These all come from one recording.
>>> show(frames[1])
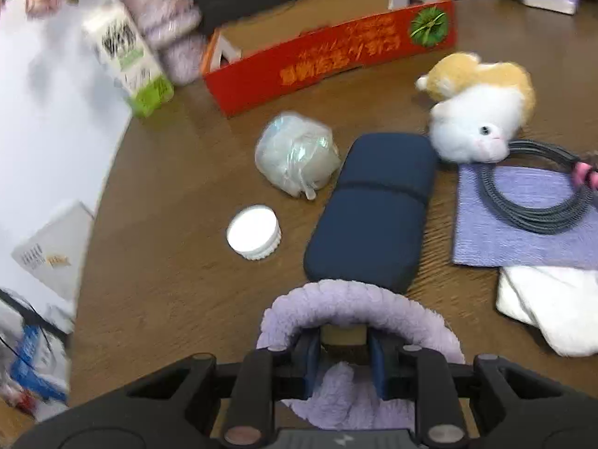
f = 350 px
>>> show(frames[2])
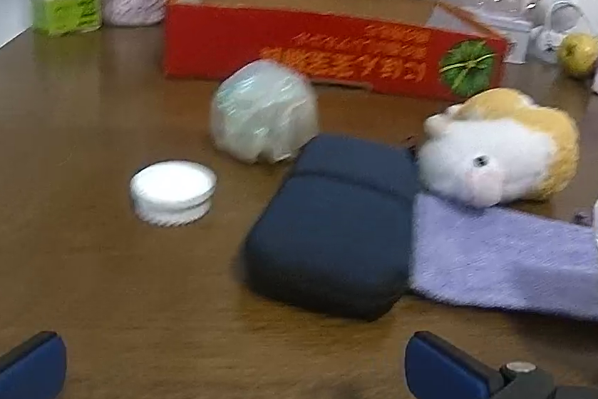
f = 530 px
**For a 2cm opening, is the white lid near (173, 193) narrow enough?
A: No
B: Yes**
A: No

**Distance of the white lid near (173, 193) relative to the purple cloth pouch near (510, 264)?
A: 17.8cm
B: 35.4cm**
A: 17.8cm

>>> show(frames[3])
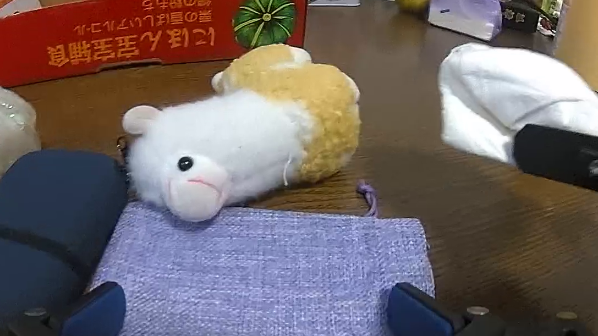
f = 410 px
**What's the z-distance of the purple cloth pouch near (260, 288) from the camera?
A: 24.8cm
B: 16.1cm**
B: 16.1cm

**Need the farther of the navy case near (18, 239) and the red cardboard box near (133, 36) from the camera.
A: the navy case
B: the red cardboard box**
B: the red cardboard box

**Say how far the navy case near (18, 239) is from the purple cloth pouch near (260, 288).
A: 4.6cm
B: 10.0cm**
B: 10.0cm

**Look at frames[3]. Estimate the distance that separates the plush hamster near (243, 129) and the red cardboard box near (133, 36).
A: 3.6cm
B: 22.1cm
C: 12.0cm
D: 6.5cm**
B: 22.1cm

